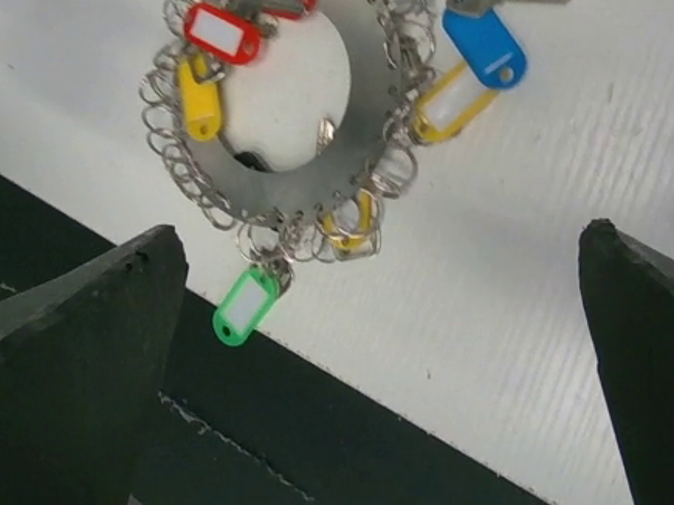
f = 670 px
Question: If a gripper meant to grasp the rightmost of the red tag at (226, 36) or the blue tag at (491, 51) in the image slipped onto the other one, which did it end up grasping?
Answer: the red tag

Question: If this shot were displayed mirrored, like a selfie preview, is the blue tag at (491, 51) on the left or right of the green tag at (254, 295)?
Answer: left

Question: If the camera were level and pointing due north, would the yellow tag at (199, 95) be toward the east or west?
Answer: west

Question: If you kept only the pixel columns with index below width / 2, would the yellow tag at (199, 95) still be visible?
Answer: yes

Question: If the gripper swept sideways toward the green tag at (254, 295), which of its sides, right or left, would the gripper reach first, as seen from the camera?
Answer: right

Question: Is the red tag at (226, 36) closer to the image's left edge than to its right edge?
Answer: yes

